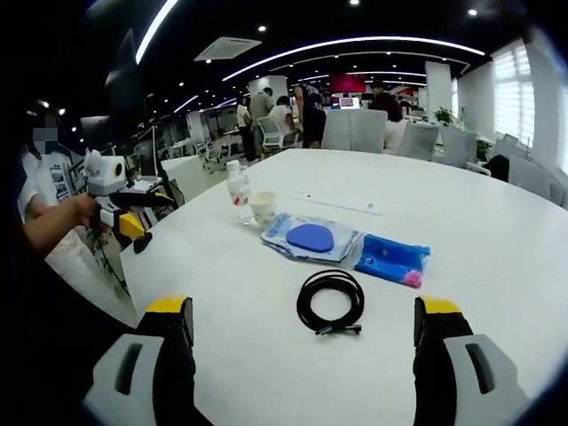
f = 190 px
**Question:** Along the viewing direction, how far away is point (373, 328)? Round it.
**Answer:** About 0.24 metres.

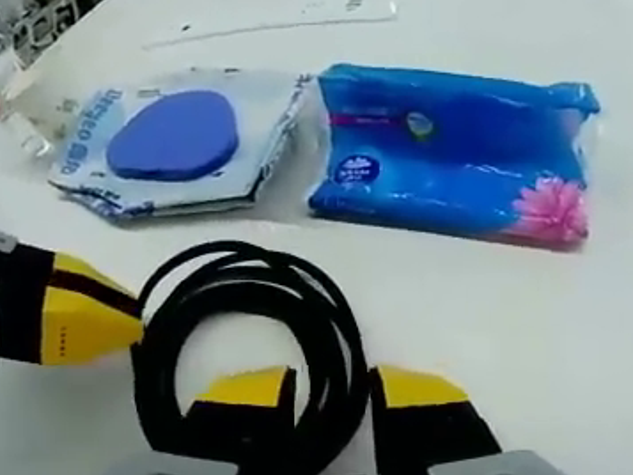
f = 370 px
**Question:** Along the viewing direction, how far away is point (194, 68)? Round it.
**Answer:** About 0.31 metres.

